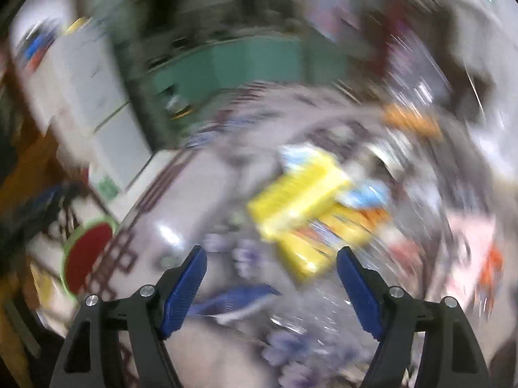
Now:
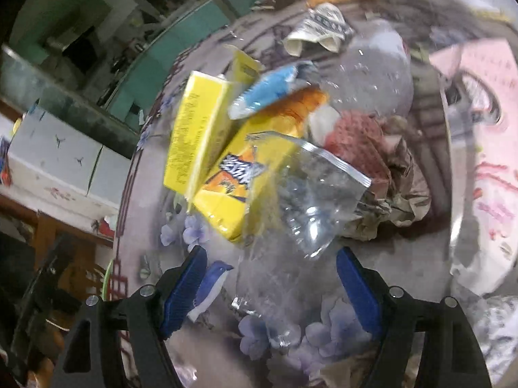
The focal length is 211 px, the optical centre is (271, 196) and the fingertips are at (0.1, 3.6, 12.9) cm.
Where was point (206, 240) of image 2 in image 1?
[262, 265]
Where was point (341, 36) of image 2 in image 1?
[401, 168]
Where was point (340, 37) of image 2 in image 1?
[401, 168]
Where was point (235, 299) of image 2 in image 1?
[273, 316]
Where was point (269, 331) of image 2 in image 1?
[298, 345]
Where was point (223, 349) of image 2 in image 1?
[246, 353]
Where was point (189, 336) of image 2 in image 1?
[215, 337]
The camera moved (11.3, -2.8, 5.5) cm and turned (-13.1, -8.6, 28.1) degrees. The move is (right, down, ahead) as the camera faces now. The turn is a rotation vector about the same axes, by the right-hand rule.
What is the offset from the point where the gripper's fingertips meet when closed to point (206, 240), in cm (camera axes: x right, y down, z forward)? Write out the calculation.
Match in image 1: (262, 265)
Lens distortion: small
Corrected for the turn = (262, 265) rotated by (13.1, 8.6, -28.1) degrees = (314, 206)
Disparity in x = 314 − 206 = 108 px
Pixels from centre = 314 − 271 = 43 px
Depth = (focal length × move right − pixels from centre × move ahead) ÷ disparity = (211 × 11.3 − 43 × 5.5) ÷ 108 = (2384.3 − 236.5) ÷ 108 = 2147.8 ÷ 108 = 19.9 cm
Right of the camera ≈ -6.4 cm
Down from the camera ≈ 4.3 cm
Offset = (right, down, depth) − fingertips = (-6.4, 4.3, 19.9) − (0.1, 3.6, 12.9) = (-6.5, 0.7, 7.0) cm
Is that point where the fingertips would close? no
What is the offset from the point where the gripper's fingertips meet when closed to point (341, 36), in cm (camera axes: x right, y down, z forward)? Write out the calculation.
Match in image 1: (401, 168)
Lens distortion: too large to triangulate
Estimated depth ≈ 20.0 cm
Right of the camera ≈ 9.0 cm
Down from the camera ≈ -20.4 cm
Offset = (right, down, depth) − fingertips = (9.0, -20.4, 20.0) − (0.1, 3.6, 12.9) = (8.9, -24.0, 7.1) cm
Is that point where the fingertips would close? no
